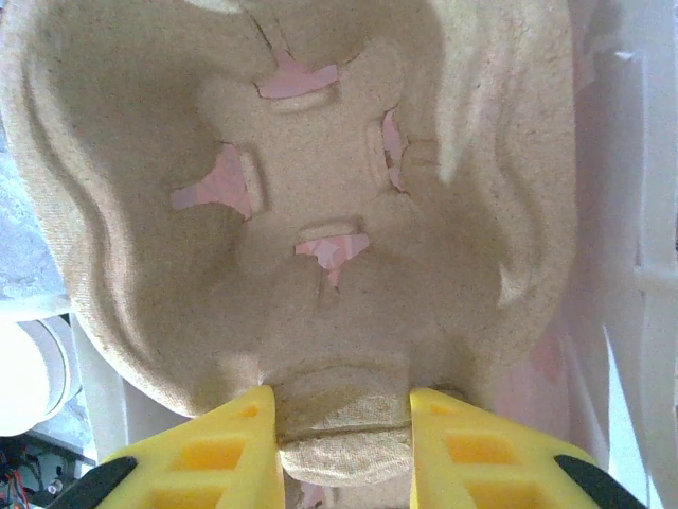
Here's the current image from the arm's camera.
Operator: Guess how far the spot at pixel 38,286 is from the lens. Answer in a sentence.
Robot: The estimated depth of the spot at pixel 38,286 from the camera is 42.1 cm.
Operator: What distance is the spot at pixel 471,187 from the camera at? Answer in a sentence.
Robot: The distance between the lens and the spot at pixel 471,187 is 8.3 cm.
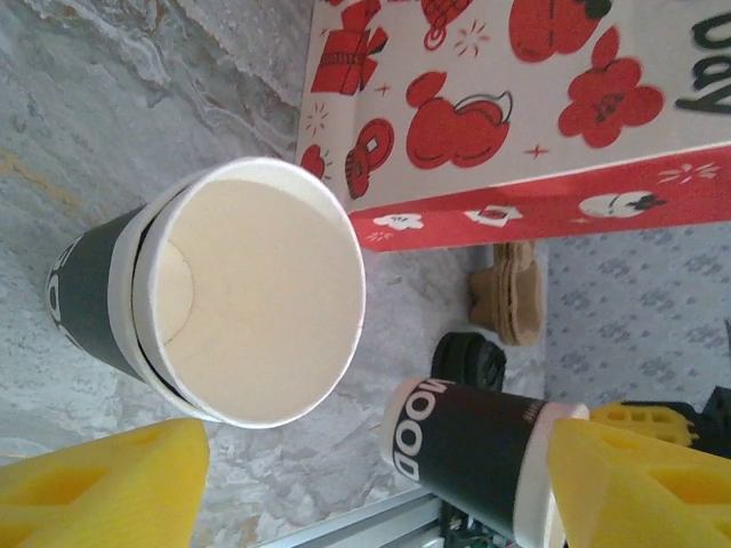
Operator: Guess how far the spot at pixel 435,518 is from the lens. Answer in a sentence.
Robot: The estimated depth of the spot at pixel 435,518 from the camera is 47.3 cm.
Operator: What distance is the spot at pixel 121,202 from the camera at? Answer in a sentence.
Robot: The distance between the lens and the spot at pixel 121,202 is 22.9 cm.
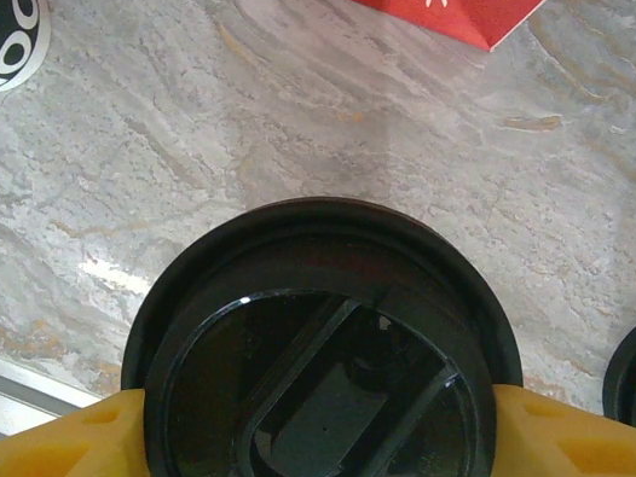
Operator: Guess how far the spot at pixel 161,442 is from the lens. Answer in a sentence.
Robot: The estimated depth of the spot at pixel 161,442 from the camera is 8.9 cm.
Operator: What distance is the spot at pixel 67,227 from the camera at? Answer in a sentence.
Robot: The distance between the lens and the spot at pixel 67,227 is 22.2 cm.
